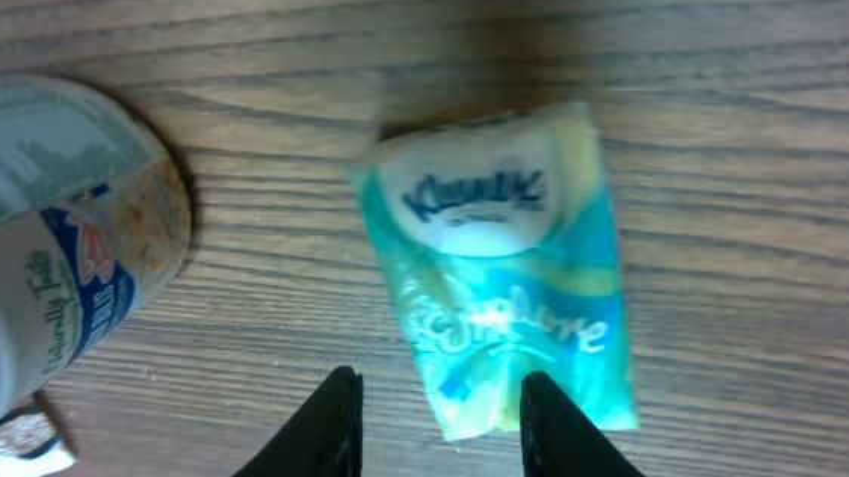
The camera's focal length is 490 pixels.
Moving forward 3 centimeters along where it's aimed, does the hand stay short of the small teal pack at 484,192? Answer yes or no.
No
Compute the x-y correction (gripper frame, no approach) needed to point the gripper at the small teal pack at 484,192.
Right: 0.6 centimeters / up: 3.6 centimeters
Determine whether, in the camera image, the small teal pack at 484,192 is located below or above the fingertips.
Above
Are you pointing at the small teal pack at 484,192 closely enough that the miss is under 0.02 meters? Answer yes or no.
No
